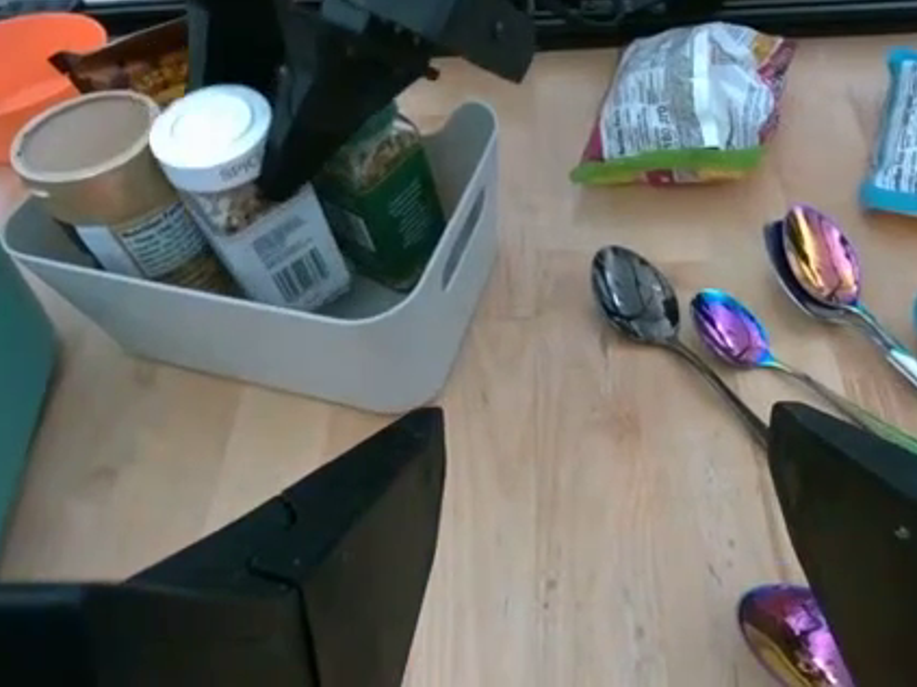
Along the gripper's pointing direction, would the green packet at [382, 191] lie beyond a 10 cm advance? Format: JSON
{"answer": true}
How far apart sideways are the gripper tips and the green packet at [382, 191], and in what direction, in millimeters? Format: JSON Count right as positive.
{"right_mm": -80}
